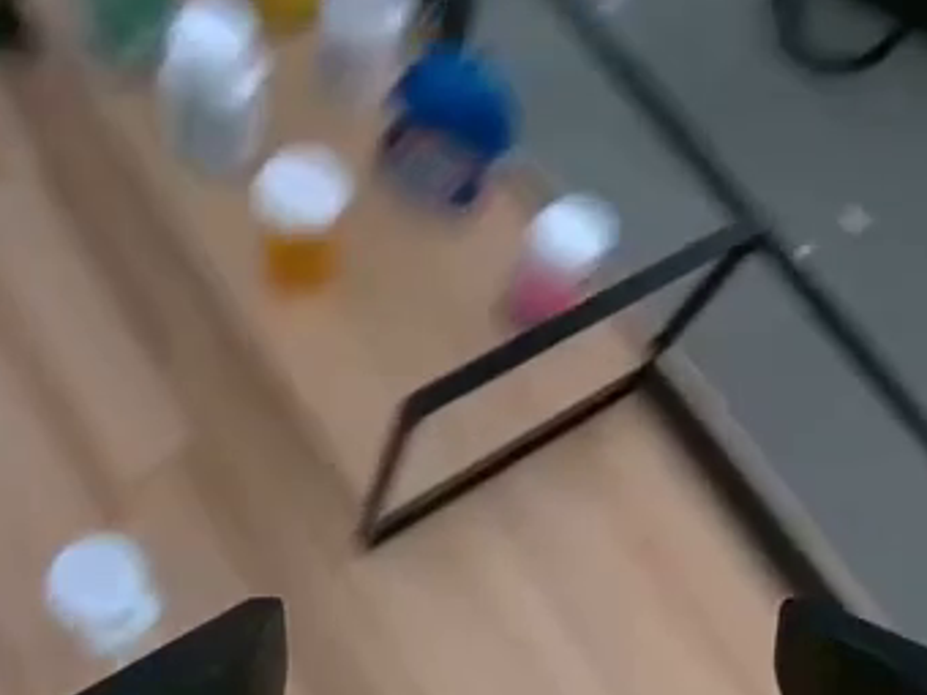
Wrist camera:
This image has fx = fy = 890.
Q1. If you push the bottle near x=214, y=69 sideways from its left side, as seen from the camera, does it move toward the gripper or away from the gripper?
A1. toward the gripper

Q2. After turning this image 90 degrees to the right, is the bottle near x=214, y=69 in the bottom or top half?
A2. top

Q3. Suppose the photo is turned upside down. Does the white cap near x=306, y=178 end up nearer the top than the bottle near x=214, y=69?
A3. yes

